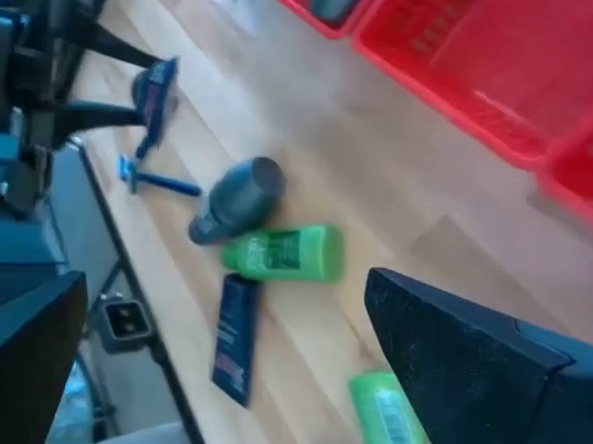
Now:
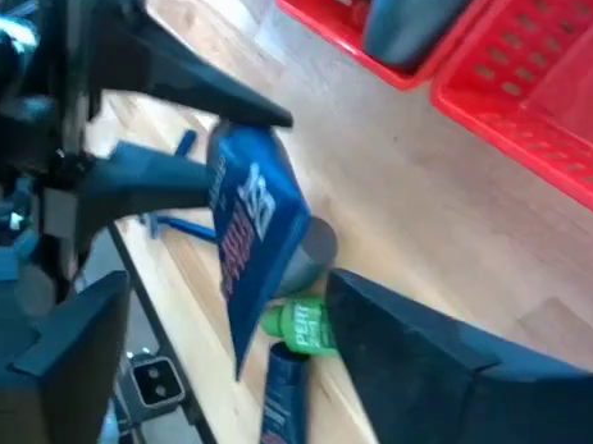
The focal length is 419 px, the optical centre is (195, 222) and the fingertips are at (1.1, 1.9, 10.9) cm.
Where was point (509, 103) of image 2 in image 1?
[417, 56]
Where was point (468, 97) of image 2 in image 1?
[383, 47]
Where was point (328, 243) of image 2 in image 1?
[278, 181]
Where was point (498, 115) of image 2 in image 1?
[406, 62]
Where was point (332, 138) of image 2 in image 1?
[283, 90]
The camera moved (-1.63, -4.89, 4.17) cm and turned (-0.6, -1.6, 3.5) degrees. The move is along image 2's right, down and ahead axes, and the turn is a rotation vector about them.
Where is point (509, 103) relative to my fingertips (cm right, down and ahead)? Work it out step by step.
Same point in image 1: (417, 56)
Lens distortion: small
With the camera's turn undone = (417, 56) rotated by (0.6, 1.6, -3.5) degrees = (422, 34)
Parallax in x = 422 - 509 = -87 px
Pixels from centre = 422 - 195 = 227 px
Depth = (focal length * move right - pixels from centre * move ahead) / parallax = (419 * (-1.63) - 227 * 4.17) / (-87) = (-682.97 - 946.59) / (-87) = -1629.56 / (-87) = 18.7 cm
Right of the camera ≈ 14.2 cm
Down from the camera ≈ -5.4 cm
Offset = (right, down, depth) - fingertips = (14.2, -5.4, 18.7) - (1.1, 1.9, 10.9) = (13.1, -7.3, 7.8) cm
Between the fingers? no
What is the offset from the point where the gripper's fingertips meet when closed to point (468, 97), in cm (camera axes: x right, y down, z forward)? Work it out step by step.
Same point in image 1: (383, 47)
Lens distortion: small
With the camera's turn undone = (383, 47) rotated by (0.6, 1.6, -3.5) degrees = (387, 28)
Parallax in x = 387 - 468 = -81 px
Pixels from centre = 387 - 195 = 192 px
Depth = (focal length * move right - pixels from centre * move ahead) / parallax = (419 * (-1.63) - 192 * 4.17) / (-81) = (-682.97 - 800.64) / (-81) = -1483.61 / (-81) = 18.3 cm
Right of the camera ≈ 12.1 cm
Down from the camera ≈ -5.5 cm
Offset = (right, down, depth) - fingertips = (12.1, -5.5, 18.3) - (1.1, 1.9, 10.9) = (11.0, -7.4, 7.4) cm
Between the fingers? no
